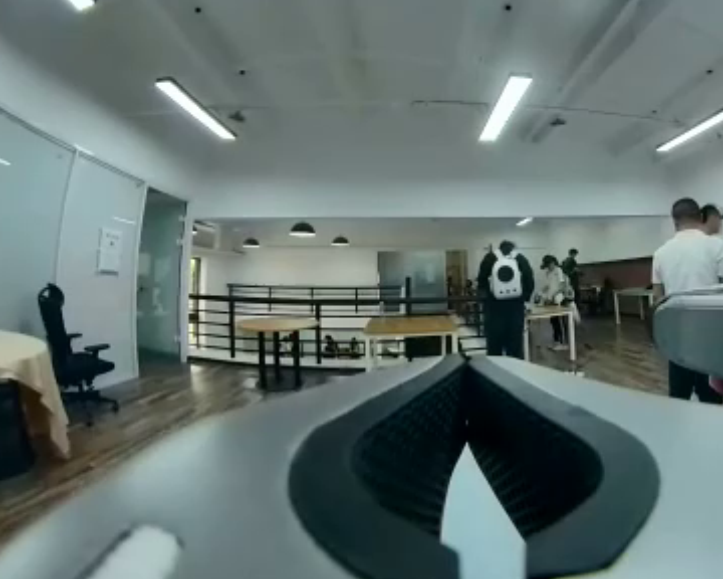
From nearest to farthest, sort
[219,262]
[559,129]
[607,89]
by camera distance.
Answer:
[607,89] → [559,129] → [219,262]

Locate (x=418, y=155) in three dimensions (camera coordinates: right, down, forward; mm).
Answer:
(782, -1977, 4175)

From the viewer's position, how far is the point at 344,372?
421.7 cm

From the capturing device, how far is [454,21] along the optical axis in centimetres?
202.2

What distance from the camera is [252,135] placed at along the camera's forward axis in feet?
14.905

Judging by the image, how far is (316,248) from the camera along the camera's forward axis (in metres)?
6.695

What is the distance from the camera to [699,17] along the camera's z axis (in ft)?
2.588

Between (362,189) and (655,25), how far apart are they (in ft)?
13.678

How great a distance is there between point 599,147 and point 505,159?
6.074 feet

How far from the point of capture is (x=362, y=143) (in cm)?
429.2

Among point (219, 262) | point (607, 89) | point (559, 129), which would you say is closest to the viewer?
point (607, 89)

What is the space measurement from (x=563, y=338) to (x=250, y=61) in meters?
6.012

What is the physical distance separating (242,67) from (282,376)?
3.800 metres

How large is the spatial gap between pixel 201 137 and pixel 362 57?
290.7 centimetres

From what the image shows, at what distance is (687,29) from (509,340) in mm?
3809

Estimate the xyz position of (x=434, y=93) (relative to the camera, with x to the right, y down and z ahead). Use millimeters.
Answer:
(815, -2484, 3258)

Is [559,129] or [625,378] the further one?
[559,129]

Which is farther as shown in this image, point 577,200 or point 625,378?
point 577,200

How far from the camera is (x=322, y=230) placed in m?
6.575

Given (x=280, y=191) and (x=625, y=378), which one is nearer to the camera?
(x=625, y=378)

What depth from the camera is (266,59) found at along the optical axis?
2.965 metres

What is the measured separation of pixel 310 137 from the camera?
4405mm

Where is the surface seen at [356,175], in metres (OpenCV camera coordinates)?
(-0.130, -1.646, 4.344)
